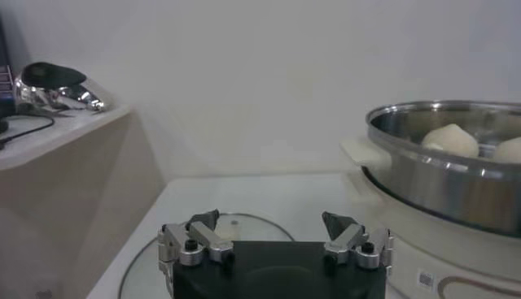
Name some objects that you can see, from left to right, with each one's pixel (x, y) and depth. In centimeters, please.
- black and silver device: [44, 88], 58.2 cm
- white steamed bun: [452, 139], 39.4 cm
- metal steamer basket: [483, 193], 24.8 cm

